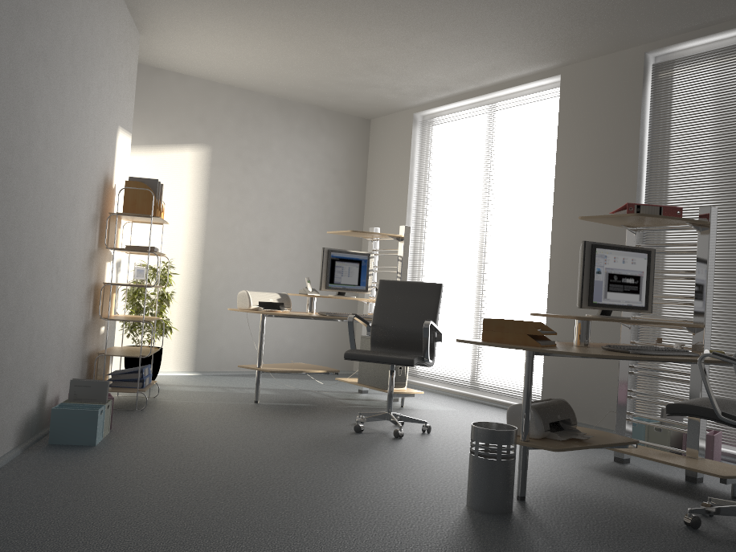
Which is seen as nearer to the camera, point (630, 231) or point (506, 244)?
point (630, 231)

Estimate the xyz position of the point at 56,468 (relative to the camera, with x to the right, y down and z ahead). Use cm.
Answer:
(-148, 91, 338)

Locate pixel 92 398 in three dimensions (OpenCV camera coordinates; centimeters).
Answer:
(-160, 72, 414)

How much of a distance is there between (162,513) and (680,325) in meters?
2.84

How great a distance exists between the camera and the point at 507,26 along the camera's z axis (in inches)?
208

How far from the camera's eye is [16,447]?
3604 mm

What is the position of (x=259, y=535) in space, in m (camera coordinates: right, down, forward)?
(-0.41, 0.97, 2.67)

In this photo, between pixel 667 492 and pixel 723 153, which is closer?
pixel 667 492

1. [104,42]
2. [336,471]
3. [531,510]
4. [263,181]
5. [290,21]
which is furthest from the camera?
[263,181]

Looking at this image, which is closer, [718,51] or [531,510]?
[531,510]

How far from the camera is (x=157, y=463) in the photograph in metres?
3.61

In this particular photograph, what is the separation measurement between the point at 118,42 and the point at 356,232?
7.91 ft

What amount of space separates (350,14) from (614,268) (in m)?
2.72

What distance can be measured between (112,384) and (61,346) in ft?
2.92

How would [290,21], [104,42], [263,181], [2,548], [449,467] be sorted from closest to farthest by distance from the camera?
[2,548] < [449,467] < [104,42] < [290,21] < [263,181]

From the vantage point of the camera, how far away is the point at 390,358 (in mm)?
4643

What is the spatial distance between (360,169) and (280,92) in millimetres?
1359

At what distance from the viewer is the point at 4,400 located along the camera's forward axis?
3.39 m

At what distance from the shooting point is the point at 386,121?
8136 millimetres

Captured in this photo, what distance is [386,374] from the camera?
6.01 m

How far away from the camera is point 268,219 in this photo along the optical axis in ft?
25.1

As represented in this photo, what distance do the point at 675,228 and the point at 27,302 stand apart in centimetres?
365

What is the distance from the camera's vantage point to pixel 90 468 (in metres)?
3.43
